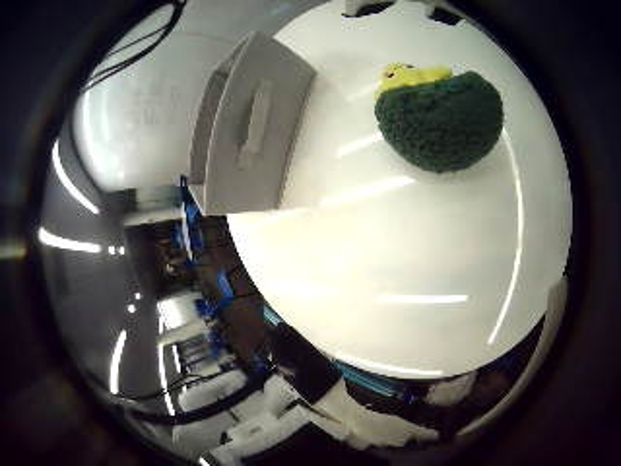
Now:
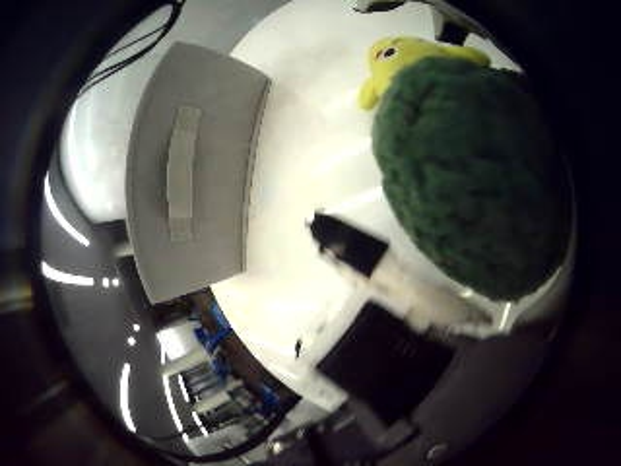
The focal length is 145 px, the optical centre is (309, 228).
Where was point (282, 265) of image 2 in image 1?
[314, 194]
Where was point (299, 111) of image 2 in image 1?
[338, 98]
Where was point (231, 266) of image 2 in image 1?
[271, 199]
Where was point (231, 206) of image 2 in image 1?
[281, 153]
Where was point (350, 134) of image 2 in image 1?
[368, 115]
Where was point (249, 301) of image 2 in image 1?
[276, 235]
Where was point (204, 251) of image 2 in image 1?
[257, 181]
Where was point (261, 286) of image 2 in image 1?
[292, 216]
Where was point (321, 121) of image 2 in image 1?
[351, 105]
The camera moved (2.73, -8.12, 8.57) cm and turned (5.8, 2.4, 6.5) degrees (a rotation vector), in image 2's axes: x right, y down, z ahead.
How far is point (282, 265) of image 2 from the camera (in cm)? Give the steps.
Match in image 1: (314, 194)
Lens distortion: small
With the camera's turn undone = (314, 194) rotated by (-5.8, -2.4, -6.5) degrees = (305, 209)
Shift in y = 209 − 265 = -56 px
Pixels from centre = 209 − 228 = -19 px
Depth = (focal length × move down − pixels from centre × move ahead) / shift = (145 × (-8.12) − (-19) × 8.57) / (-56) = (-1177.4 − (-162.83)) / (-56) = -1014.57 / (-56) = 18.1 cm
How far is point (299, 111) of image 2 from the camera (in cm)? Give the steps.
Match in image 1: (338, 98)
Lens distortion: too large to triangulate
Depth by eye ≈ 13.3 cm
